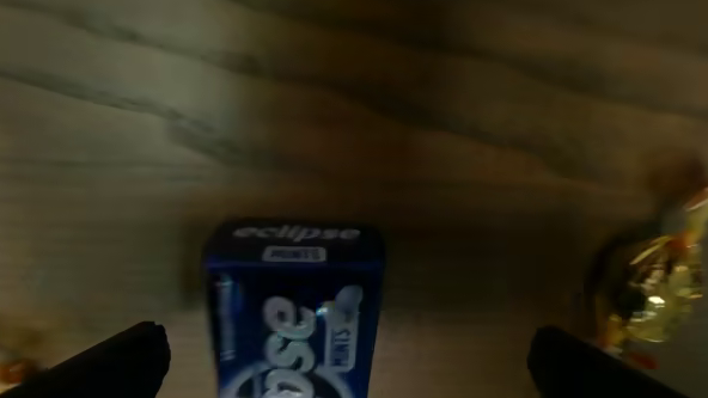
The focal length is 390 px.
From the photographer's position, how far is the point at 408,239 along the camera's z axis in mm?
111

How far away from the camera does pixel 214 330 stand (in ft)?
0.295

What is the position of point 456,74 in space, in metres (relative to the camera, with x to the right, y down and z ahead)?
(0.025, -0.031, 0.098)

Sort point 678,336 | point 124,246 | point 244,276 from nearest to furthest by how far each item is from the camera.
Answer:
point 244,276, point 124,246, point 678,336

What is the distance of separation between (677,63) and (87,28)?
145 mm

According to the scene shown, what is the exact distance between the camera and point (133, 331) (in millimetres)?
85

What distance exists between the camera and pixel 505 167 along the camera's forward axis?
107 mm

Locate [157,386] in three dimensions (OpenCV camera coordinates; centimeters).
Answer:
(-4.7, 4.5, 9.2)

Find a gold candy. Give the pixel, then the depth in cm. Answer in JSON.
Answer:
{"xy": [647, 287], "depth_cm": 10.4}

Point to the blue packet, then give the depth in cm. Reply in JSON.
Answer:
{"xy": [295, 335], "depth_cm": 9.1}

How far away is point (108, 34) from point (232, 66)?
0.028 metres

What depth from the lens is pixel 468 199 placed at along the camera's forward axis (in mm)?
109

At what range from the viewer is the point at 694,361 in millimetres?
134

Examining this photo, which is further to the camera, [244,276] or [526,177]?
[526,177]

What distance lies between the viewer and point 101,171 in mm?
99

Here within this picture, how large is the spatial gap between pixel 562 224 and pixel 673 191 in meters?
0.033

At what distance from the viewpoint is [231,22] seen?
91 millimetres

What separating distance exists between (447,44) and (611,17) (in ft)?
0.135
